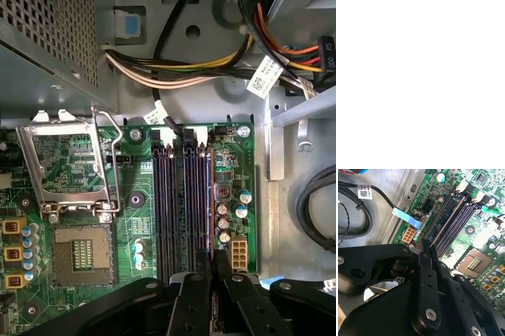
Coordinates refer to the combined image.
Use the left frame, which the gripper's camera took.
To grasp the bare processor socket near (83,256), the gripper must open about 40 mm.
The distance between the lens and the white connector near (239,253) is 178 mm.
